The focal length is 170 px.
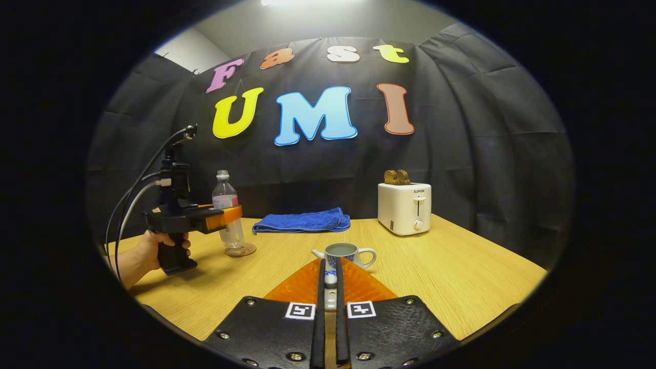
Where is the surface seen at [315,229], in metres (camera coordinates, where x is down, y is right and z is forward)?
(0.158, -0.044, 0.535)

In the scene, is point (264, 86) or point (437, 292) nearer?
point (437, 292)

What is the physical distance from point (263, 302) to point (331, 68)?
99.2 cm

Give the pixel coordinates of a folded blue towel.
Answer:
(302, 222)

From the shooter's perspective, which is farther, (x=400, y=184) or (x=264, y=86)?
(x=264, y=86)

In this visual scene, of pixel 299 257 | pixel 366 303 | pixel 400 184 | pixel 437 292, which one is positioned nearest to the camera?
pixel 366 303

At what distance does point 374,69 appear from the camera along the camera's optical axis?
63.7 centimetres

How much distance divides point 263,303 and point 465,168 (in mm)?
807

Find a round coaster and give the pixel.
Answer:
(241, 250)

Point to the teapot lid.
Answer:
[331,279]

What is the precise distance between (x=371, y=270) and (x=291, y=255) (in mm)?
197

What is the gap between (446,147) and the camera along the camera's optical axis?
0.59m

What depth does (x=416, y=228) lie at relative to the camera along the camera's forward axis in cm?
41.6

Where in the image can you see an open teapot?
(344,253)

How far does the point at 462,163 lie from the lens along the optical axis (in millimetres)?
541

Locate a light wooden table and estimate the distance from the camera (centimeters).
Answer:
(451, 266), 22.3 centimeters

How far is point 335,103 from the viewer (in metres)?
0.66

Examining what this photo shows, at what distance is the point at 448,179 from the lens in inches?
23.54

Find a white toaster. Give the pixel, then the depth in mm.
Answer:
[405,207], 422 mm

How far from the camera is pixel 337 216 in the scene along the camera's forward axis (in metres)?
0.62

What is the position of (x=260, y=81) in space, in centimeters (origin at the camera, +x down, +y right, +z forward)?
(-67.4, -38.3, 67.0)

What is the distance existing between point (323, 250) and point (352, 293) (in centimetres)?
32.9

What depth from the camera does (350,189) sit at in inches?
26.64
